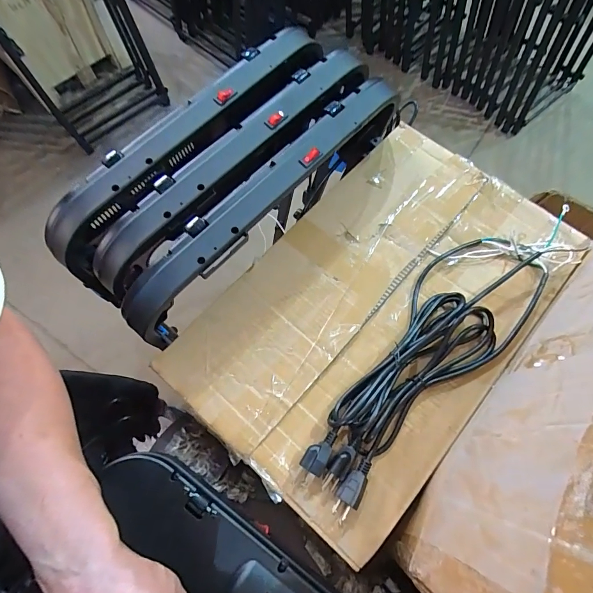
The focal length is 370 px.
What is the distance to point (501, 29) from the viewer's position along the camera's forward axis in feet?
5.046

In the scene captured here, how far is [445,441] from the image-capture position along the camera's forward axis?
43.6cm

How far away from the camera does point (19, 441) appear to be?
0.327 meters

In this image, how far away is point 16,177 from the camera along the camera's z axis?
5.532ft

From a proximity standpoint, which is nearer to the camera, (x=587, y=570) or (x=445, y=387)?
(x=587, y=570)

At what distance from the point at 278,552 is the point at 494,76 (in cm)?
205.5

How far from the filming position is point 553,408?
30.3 cm

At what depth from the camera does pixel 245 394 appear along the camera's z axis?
45.5 cm

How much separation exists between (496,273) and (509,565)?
375 millimetres

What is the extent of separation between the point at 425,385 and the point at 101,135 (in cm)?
195.2

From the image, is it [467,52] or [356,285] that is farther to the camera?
[467,52]

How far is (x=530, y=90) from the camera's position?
5.468ft

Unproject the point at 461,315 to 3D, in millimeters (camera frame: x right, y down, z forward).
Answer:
(208, 25, 461)

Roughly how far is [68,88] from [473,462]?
2475mm

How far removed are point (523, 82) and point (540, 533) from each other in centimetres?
198.8

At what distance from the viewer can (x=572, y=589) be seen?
0.194 metres

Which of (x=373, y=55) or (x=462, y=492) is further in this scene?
(x=373, y=55)

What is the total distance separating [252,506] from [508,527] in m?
0.314

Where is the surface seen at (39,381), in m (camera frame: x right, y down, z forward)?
(-0.245, 0.082, 0.353)

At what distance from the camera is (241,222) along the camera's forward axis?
0.413m

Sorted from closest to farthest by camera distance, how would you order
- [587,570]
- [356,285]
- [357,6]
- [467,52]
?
1. [587,570]
2. [356,285]
3. [467,52]
4. [357,6]

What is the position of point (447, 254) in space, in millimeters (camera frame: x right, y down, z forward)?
(216, -59, 525)

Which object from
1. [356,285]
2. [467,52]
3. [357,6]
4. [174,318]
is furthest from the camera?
[357,6]
